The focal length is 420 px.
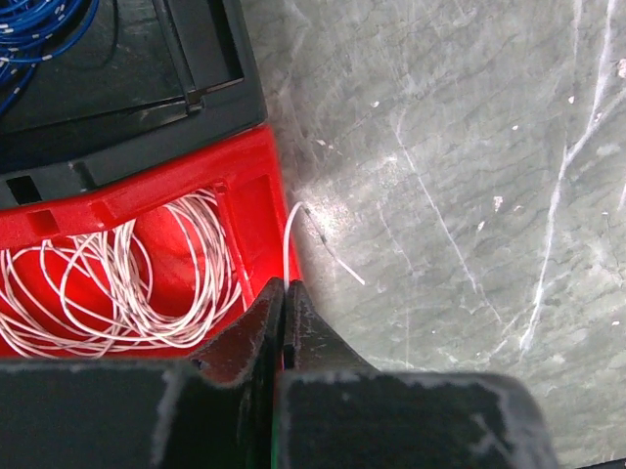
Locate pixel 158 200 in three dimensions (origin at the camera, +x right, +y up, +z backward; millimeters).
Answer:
(-44, 10, -119)

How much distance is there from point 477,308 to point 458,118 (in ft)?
0.33

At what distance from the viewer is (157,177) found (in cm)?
11.7

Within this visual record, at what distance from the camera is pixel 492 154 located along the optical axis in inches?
7.13

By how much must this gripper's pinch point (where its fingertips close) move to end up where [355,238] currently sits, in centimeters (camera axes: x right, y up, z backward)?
(2.9, 1.6, -5.1)

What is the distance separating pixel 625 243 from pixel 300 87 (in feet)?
0.55

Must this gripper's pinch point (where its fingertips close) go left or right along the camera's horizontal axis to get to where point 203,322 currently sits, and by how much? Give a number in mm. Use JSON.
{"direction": "left", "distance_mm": 45}

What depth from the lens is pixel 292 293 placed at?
12.6 centimetres

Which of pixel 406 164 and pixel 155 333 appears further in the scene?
pixel 155 333

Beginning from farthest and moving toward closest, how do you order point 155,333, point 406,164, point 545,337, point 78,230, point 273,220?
point 545,337
point 155,333
point 406,164
point 273,220
point 78,230

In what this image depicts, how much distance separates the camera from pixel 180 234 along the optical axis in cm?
19.5

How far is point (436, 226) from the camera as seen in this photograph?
0.20 metres

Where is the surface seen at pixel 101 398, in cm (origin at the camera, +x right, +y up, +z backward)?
(-1.6, -1.3, -3.2)

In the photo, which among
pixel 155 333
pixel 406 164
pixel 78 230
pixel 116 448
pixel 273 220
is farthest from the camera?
pixel 155 333

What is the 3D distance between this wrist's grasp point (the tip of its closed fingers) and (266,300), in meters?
0.03

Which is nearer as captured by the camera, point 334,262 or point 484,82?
point 484,82

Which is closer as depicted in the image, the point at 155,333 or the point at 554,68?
the point at 554,68

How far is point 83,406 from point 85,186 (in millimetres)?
88

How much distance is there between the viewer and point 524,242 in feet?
0.66

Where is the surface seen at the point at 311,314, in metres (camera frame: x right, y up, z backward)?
(0.000, -0.020, -0.107)

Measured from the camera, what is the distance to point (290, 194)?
19.0 centimetres

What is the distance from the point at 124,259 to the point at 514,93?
0.18 meters

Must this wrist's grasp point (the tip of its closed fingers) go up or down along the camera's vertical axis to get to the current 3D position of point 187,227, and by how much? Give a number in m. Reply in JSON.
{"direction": "up", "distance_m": 0.022}

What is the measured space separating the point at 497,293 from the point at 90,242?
19.8 centimetres

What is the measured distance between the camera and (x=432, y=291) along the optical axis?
214 millimetres

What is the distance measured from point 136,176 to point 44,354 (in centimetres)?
15.0

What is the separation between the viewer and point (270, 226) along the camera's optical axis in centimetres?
15.9
